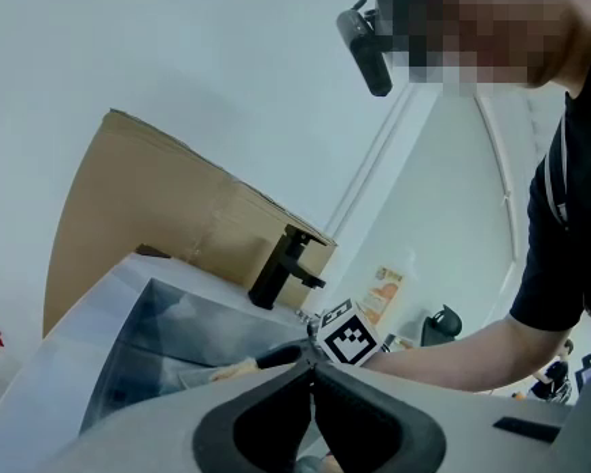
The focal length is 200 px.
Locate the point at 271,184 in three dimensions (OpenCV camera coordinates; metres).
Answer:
(-0.058, -0.124, 0.483)

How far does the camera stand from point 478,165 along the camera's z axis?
133.5 centimetres

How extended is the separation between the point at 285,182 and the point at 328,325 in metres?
0.36

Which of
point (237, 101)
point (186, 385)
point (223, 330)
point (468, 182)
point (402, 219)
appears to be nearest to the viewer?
point (186, 385)

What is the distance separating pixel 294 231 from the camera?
0.38 metres

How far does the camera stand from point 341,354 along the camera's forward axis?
21.9 cm

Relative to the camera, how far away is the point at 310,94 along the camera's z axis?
47.9cm

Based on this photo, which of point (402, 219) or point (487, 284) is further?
point (487, 284)

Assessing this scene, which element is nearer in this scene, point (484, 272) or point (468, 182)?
point (468, 182)

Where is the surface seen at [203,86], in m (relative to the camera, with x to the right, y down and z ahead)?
(-0.201, -0.328, 0.382)

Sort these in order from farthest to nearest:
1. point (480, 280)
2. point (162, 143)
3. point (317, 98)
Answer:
1. point (480, 280)
2. point (317, 98)
3. point (162, 143)

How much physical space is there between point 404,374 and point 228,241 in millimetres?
406

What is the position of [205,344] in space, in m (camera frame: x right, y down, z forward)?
(-0.162, 0.187, 0.317)

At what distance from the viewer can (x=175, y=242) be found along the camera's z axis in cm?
39.8

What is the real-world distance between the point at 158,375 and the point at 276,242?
0.35m

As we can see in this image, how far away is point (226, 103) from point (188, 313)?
42.8 cm

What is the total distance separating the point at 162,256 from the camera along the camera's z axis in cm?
35.9

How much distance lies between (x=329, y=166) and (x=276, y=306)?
1.256 ft

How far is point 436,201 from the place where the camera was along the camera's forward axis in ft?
3.66

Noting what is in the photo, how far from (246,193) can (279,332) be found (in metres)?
0.29

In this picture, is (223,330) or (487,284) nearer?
(223,330)

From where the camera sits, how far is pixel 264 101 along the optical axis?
44.0 centimetres

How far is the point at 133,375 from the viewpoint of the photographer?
21.6 cm
